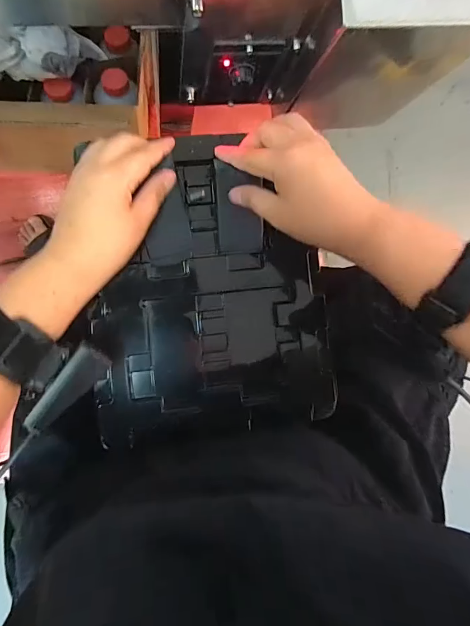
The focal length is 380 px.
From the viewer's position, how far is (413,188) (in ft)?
3.989

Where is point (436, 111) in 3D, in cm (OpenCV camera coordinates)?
(60.7, -61.3, 115.5)

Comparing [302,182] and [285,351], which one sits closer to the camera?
[302,182]

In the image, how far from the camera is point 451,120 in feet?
3.829

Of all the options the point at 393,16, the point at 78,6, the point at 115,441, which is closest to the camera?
the point at 393,16

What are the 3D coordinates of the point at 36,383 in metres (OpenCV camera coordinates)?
(-0.140, 0.049, 0.263)

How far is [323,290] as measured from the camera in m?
0.380

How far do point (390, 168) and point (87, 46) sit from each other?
92.6 cm

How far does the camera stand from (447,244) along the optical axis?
259mm

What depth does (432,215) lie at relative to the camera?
4.057ft

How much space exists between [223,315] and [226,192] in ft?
0.377

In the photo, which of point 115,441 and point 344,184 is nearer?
point 344,184

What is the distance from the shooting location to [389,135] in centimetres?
115.0

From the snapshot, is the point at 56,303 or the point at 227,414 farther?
the point at 227,414

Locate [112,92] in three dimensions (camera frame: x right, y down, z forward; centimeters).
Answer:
(-22.7, -41.1, 65.7)

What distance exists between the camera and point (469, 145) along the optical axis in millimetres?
1191

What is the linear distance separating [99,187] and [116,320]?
125 millimetres

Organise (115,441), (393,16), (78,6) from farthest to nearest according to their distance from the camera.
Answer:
(78,6) → (115,441) → (393,16)

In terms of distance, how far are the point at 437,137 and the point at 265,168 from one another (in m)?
1.161

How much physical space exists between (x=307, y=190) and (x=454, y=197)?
1.179 m

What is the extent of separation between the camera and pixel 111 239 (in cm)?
26.9

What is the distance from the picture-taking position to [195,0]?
241 millimetres

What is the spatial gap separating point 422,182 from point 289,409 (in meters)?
1.116
